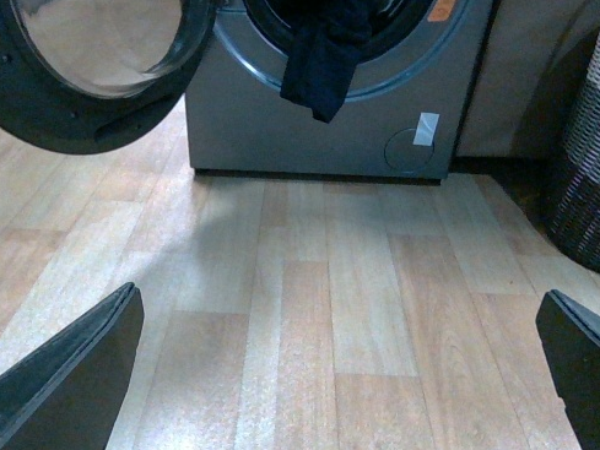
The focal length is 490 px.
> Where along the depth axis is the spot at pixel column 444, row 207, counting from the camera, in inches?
45 inches.
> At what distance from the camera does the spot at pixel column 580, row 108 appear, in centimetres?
99 centimetres.
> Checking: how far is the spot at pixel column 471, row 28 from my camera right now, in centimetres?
97 centimetres.
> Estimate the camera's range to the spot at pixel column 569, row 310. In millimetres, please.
94 millimetres.
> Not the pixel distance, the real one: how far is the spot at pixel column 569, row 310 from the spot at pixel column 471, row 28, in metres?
1.01 metres.
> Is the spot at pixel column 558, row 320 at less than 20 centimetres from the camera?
Yes.
